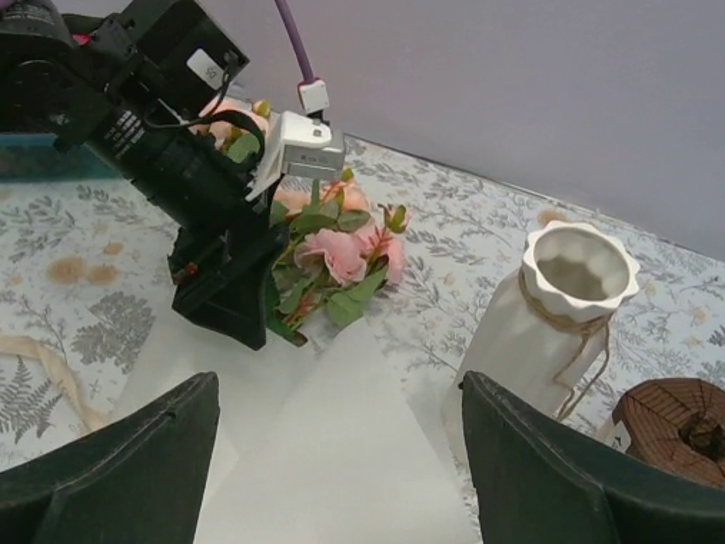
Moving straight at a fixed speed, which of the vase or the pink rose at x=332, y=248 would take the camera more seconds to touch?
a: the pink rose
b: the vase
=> a
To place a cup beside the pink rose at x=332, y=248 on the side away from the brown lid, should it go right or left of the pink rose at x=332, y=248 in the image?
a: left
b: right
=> a
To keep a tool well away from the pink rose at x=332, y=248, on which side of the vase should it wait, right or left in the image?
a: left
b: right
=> b
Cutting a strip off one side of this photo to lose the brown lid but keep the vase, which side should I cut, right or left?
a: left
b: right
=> b
